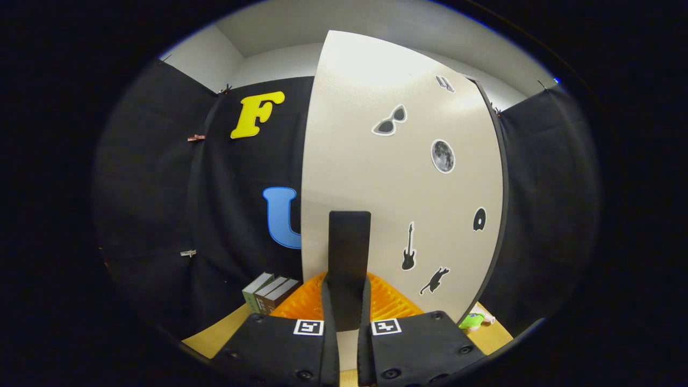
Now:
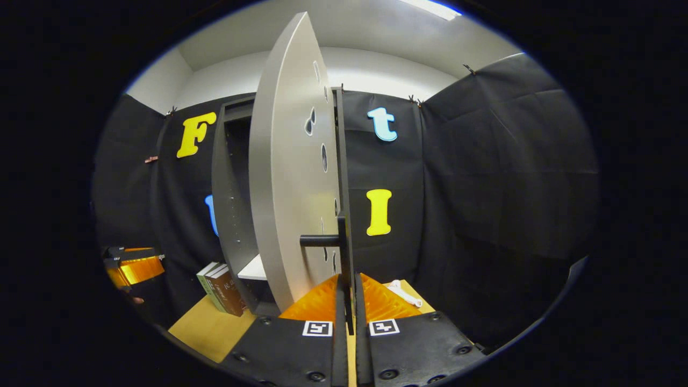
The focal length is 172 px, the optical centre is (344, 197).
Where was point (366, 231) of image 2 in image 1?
hidden
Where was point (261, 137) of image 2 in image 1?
moved
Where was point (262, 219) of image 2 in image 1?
moved
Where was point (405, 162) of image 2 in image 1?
hidden
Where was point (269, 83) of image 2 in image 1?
moved
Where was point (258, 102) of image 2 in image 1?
moved
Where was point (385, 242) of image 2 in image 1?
hidden
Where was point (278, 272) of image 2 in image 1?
moved
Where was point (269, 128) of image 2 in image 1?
moved
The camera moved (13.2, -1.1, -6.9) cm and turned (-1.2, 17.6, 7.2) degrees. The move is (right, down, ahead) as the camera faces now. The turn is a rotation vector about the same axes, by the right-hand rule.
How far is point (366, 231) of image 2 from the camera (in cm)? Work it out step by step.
In image 1: hidden, so can't triangulate
Depth ≈ 73.6 cm
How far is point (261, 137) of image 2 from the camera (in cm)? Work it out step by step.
In image 1: it moved, so can't triangulate
Depth ≈ 7.6 cm
